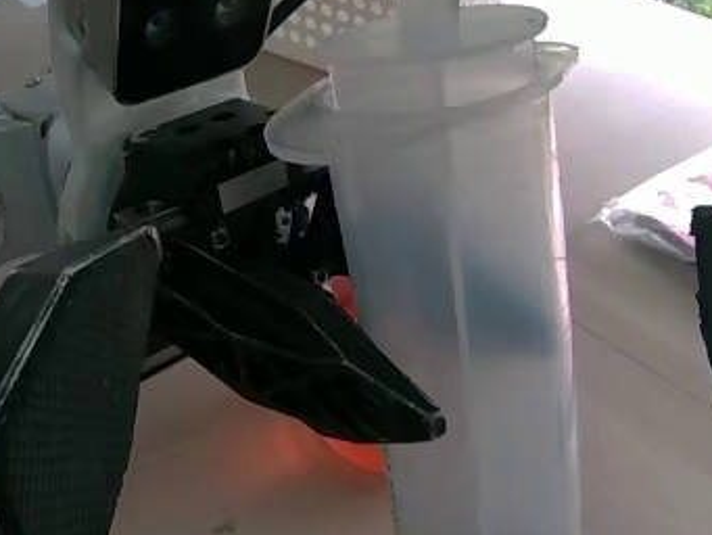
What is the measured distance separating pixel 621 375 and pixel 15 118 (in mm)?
309

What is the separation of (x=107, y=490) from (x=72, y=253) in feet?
0.079

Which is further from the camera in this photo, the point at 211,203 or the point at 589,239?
the point at 589,239

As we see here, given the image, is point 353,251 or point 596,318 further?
point 596,318

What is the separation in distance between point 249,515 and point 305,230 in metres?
0.206

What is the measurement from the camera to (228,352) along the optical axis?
169 mm

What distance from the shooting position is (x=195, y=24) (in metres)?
0.174

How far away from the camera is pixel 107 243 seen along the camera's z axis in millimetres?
88

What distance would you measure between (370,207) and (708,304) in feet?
0.245

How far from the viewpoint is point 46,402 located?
6.9 centimetres

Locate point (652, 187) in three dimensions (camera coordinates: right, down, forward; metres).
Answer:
(0.186, -0.050, 0.521)

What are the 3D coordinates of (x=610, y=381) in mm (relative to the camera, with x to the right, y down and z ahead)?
(126, 57, 416)

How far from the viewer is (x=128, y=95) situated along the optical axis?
176 millimetres

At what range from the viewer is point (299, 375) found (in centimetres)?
15.7

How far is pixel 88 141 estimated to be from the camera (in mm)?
200

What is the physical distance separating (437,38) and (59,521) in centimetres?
11.2

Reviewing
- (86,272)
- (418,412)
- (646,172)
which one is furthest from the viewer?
(646,172)

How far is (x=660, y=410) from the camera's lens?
1.322 ft

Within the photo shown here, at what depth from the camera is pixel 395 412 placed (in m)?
0.146

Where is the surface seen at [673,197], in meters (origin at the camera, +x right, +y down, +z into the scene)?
(0.195, -0.043, 0.509)

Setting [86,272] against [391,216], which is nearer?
[86,272]

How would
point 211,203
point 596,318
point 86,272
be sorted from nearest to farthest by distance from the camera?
point 86,272 → point 211,203 → point 596,318

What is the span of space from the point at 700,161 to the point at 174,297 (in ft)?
1.496
